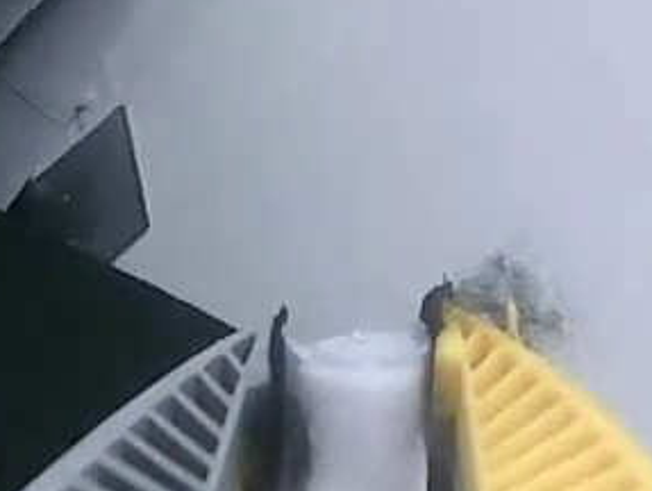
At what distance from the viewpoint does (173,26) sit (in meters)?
1.426

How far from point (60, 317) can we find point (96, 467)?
48.1cm

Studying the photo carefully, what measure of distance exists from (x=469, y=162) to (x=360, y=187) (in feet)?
0.465

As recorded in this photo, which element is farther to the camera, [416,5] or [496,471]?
[416,5]

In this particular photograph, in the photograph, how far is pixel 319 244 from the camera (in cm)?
108.7

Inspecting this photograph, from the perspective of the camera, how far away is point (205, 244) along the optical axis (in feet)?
4.037

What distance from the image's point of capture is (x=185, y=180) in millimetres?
1301

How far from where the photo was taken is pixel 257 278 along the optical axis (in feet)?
3.759

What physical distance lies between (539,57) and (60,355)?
1.835ft

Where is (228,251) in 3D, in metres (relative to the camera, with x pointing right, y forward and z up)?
(-0.111, 1.197, -0.006)

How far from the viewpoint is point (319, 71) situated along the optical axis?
45.72 inches

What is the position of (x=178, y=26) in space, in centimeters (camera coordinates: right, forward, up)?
(-20.2, 142.0, 30.0)

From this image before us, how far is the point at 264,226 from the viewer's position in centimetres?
115.8

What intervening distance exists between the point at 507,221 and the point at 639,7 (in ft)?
0.721

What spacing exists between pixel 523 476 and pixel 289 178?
1.052 metres

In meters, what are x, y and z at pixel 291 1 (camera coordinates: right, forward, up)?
(-0.041, 1.235, 0.294)

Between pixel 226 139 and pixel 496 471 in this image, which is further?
pixel 226 139

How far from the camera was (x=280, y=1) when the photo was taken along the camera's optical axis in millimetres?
1252

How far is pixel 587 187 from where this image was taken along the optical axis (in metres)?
0.864

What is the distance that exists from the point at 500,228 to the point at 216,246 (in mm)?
408
